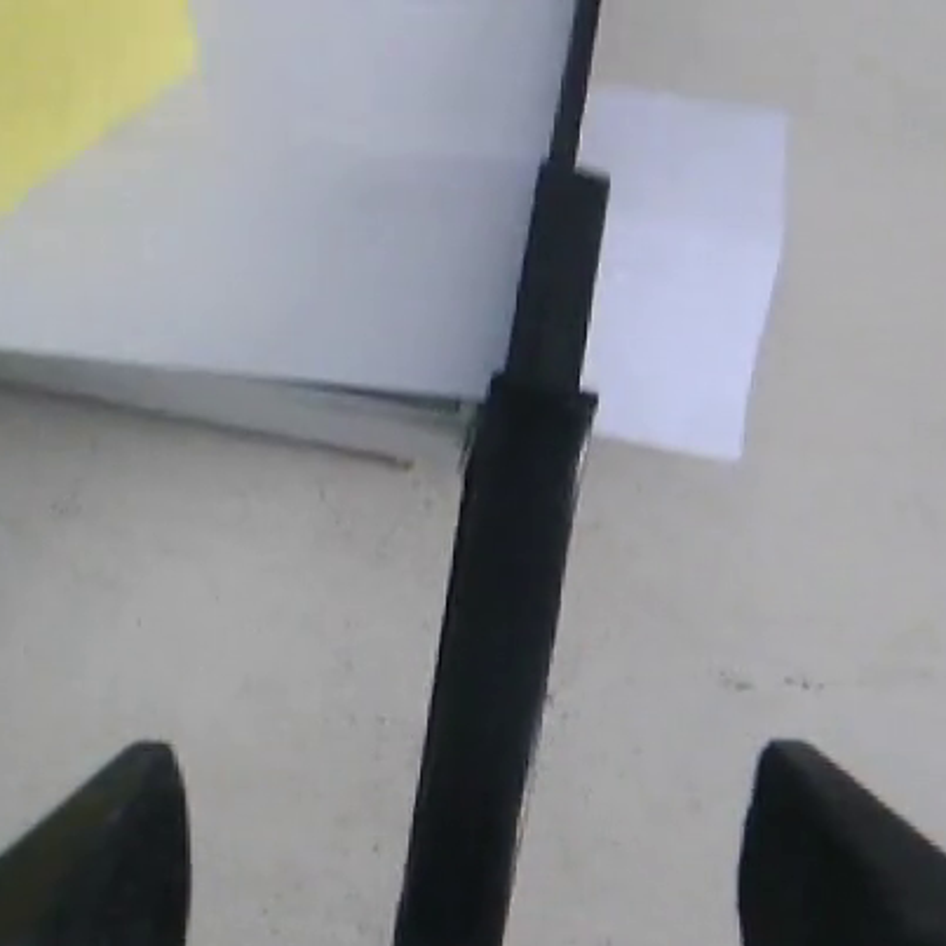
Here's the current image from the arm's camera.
[request] In the direction the gripper is pointing, how far off is the handle?
1: 74 mm
2: 150 mm
[reply] 1
[request] How far do the fingertips need to slide left or right to match up with the handle?
[reply] right by 6 mm
